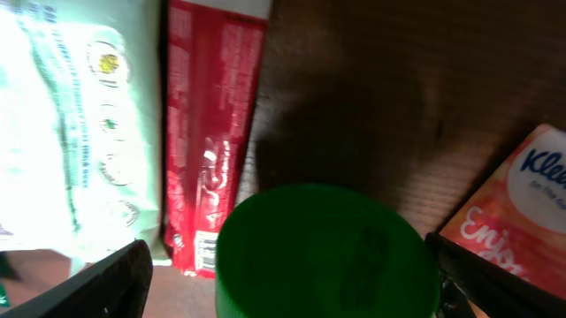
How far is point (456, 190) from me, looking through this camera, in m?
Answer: 0.116m
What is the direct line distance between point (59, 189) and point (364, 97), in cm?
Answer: 11.2cm
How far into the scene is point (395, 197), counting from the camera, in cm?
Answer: 11.9cm
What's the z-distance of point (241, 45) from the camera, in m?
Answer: 0.084m
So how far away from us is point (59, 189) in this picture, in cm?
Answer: 10.0cm
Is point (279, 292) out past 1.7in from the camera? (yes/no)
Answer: Yes
